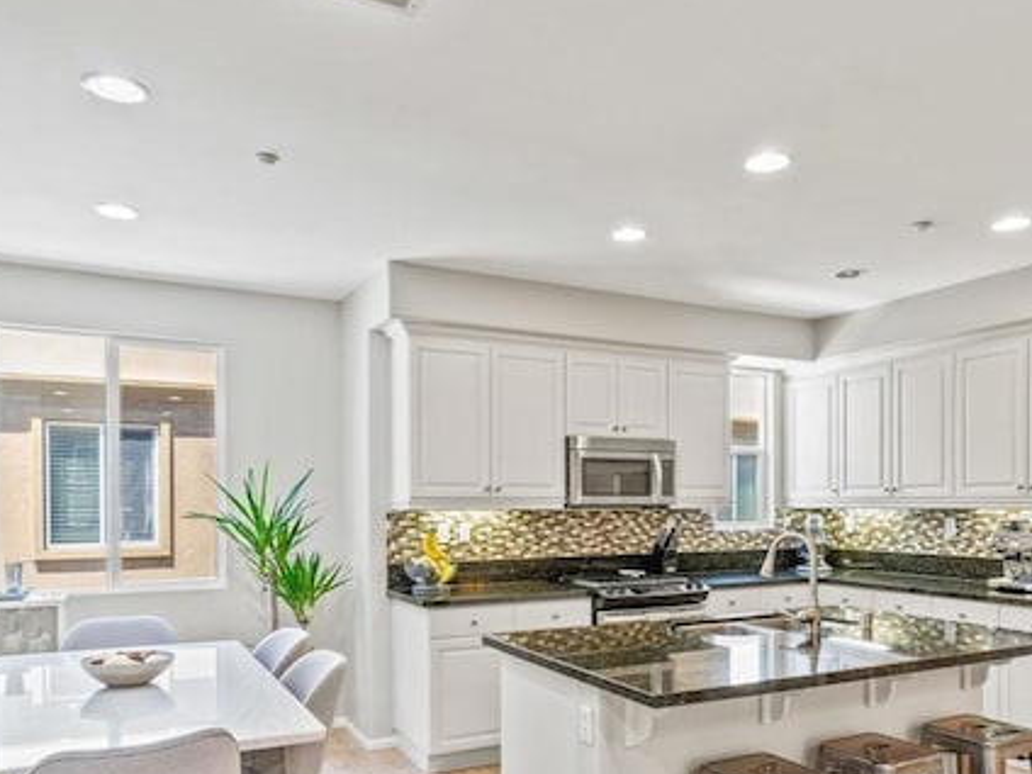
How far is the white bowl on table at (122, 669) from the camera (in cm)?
295.1
